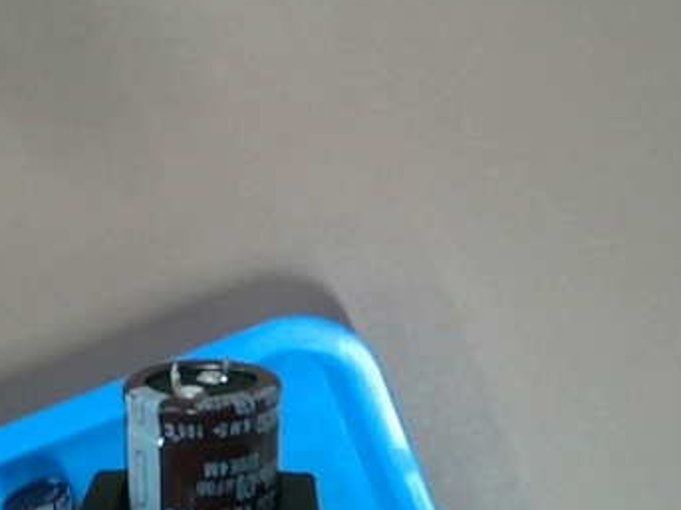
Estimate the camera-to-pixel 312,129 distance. 32.3 cm
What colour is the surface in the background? The surface in the background is a brownish grey.
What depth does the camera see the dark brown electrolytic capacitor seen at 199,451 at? 13.3 cm
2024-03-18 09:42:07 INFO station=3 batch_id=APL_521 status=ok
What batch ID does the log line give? The batch ID is APL_521.
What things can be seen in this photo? A large capacitor between dark gripper fingers, part of another dark cylindrical component, and a blue tray on a grey surface.
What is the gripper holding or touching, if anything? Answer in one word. Capacitor
